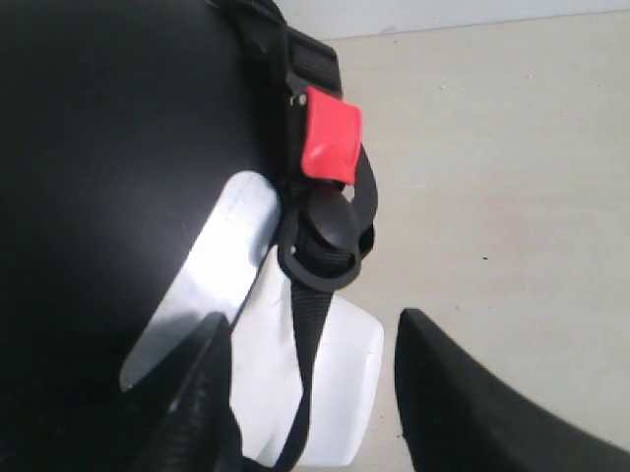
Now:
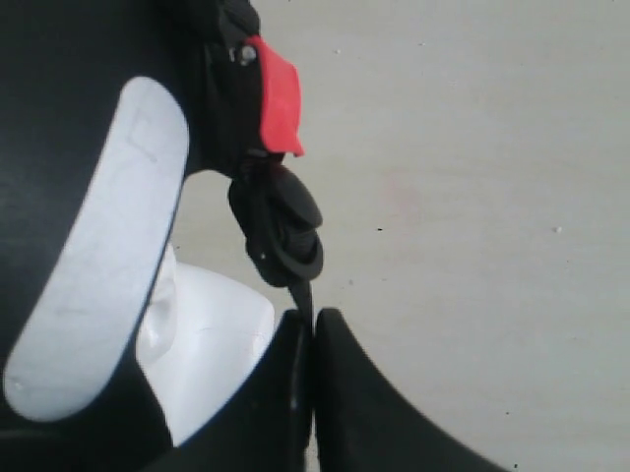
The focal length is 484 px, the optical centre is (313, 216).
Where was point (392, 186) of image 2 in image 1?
[497, 216]
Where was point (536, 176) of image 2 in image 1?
out of view
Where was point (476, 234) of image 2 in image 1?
[586, 265]
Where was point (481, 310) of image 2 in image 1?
[591, 341]
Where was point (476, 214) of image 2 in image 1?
[586, 245]
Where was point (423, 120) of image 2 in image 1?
[530, 151]
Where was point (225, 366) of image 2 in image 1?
[341, 378]
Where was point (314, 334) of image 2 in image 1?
on the gripper
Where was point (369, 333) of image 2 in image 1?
[475, 358]
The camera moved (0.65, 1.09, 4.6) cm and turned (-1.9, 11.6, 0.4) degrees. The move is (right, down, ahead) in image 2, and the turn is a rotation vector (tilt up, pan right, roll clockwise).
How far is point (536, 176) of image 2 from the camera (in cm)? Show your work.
Same point in image 1: out of view, so can't triangulate
Estimated depth ~ 44.1 cm
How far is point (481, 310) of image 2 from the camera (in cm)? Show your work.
Same point in image 1: (591, 341)
Lens distortion: small
Without the rotation = (591, 341) rotated by (1.9, -11.6, -0.4) degrees = (472, 313)
Shift in x = 472 - 481 = -9 px, too small to triangulate
Estimated depth ~ 39.2 cm
